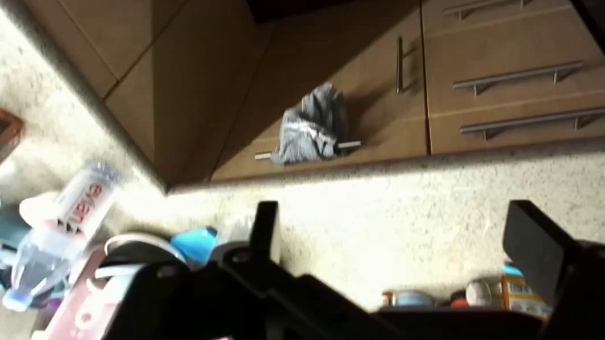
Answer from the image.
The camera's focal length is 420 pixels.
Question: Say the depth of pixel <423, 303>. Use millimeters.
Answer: around 895 millimeters

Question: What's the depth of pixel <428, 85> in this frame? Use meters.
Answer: around 0.867 meters

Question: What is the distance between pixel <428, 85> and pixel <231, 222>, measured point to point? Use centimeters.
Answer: around 49.5 centimeters

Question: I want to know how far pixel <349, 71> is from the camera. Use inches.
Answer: around 40.6 inches

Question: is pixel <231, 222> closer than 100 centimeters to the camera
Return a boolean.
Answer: true

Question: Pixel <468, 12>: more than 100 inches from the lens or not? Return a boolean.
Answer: false

